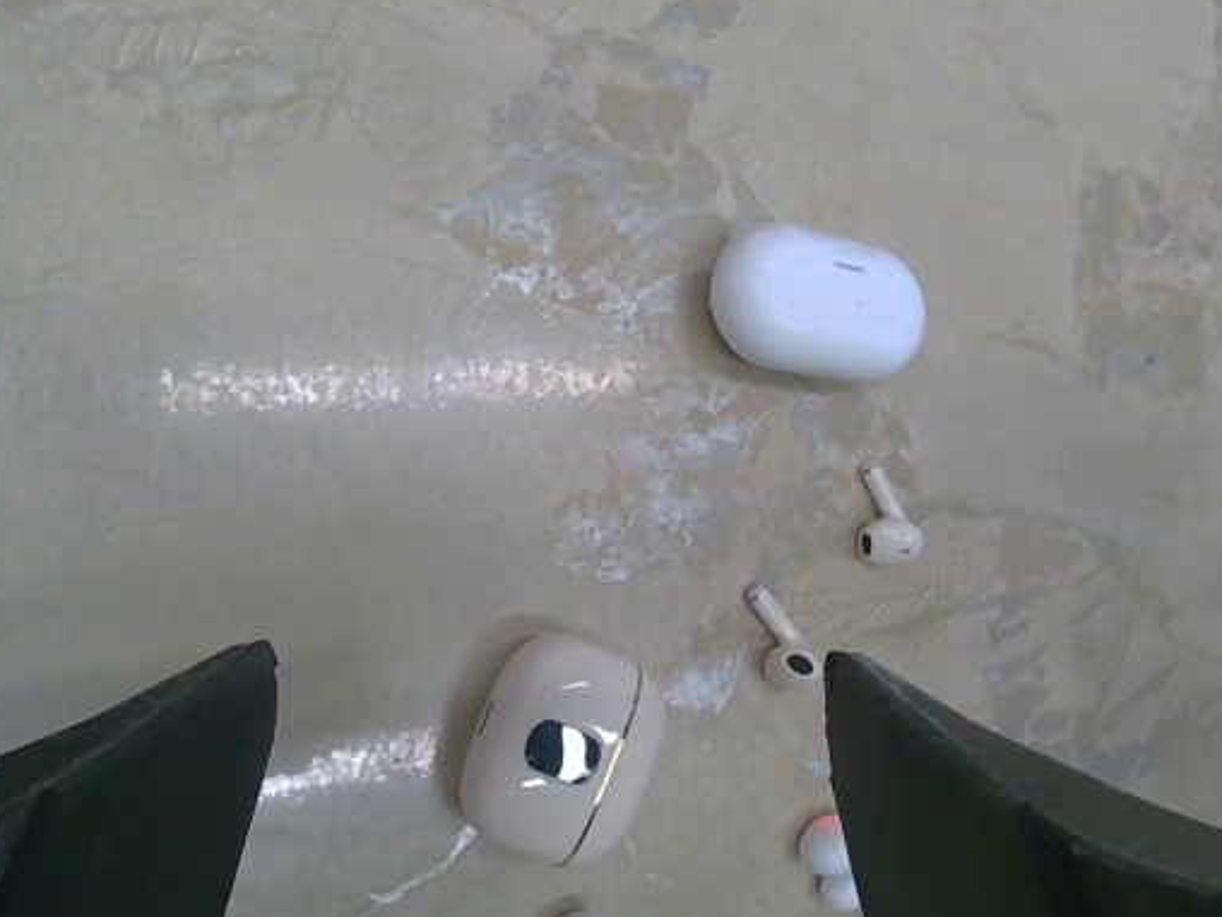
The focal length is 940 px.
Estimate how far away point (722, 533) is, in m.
0.264
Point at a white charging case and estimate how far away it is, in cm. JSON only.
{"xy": [819, 304], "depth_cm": 24.8}
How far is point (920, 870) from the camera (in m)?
0.104
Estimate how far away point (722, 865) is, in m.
0.265
